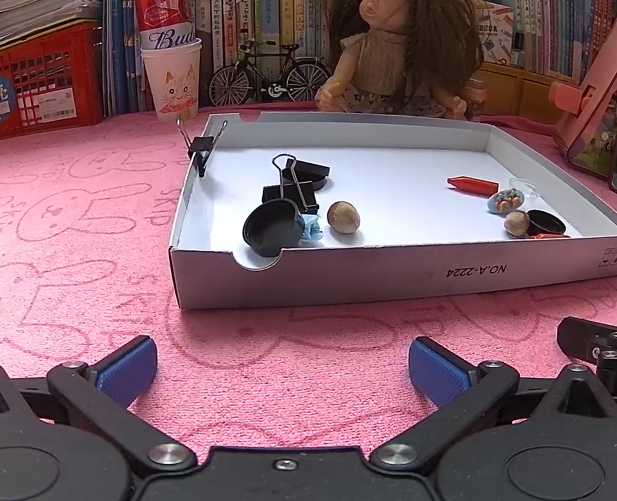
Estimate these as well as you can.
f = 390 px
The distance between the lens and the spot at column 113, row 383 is four inches.
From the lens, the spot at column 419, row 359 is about five inches away.
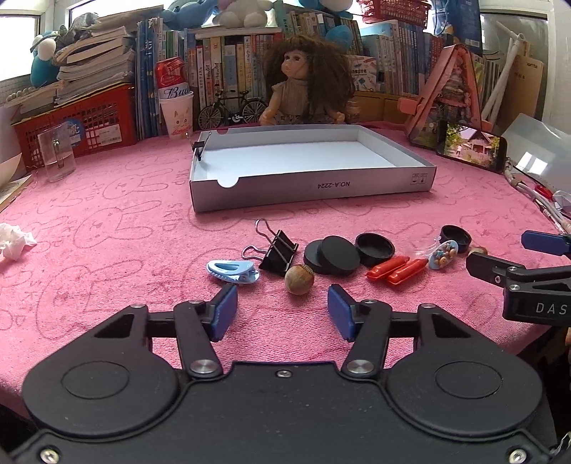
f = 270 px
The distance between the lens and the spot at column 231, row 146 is eighteen inches.
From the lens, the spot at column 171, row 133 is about twenty inches away.
